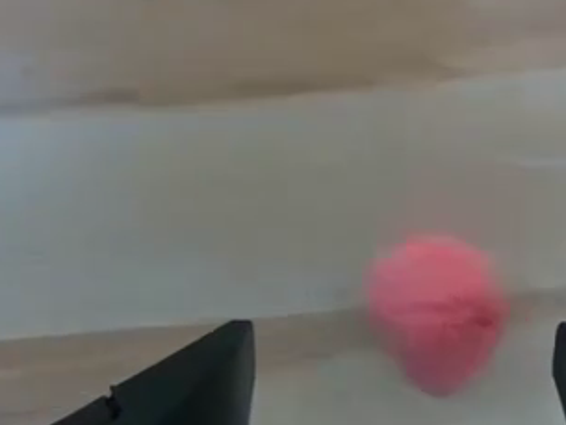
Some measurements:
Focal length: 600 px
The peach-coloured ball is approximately 2.6 cm in width.
